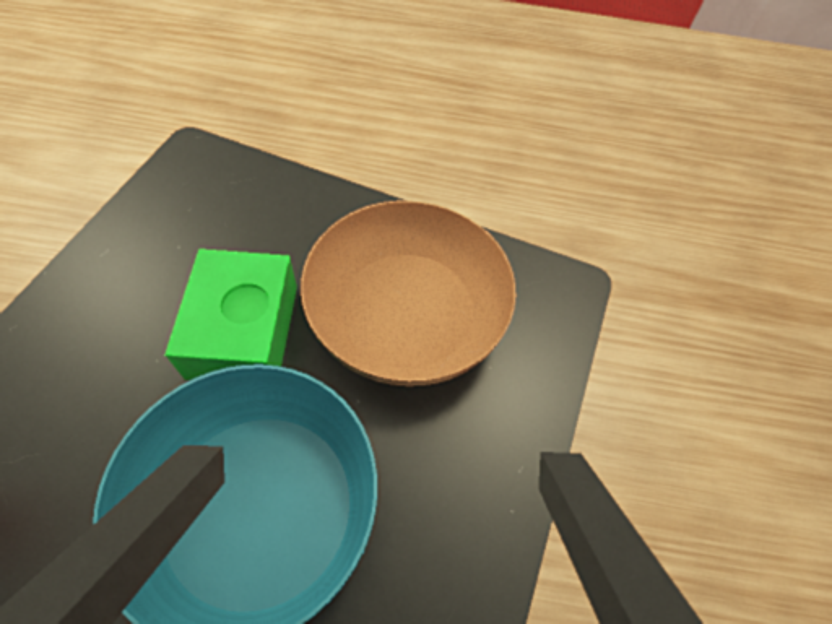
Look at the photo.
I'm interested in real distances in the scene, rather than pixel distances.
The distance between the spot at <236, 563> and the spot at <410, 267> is 0.204 m.
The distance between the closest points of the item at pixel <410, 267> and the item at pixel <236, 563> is 0.021 m.
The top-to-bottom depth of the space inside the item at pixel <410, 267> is 0.031 m.
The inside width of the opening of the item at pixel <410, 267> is 0.127 m.
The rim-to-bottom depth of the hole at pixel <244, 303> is 0.004 m.
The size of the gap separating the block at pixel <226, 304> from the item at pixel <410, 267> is 0.011 m.
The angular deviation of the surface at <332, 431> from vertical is 31°.
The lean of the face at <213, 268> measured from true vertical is 90°.
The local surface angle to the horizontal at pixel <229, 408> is 61°.
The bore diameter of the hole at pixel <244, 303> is 0.028 m.
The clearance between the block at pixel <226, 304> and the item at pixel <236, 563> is 0.009 m.
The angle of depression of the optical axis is 59°.
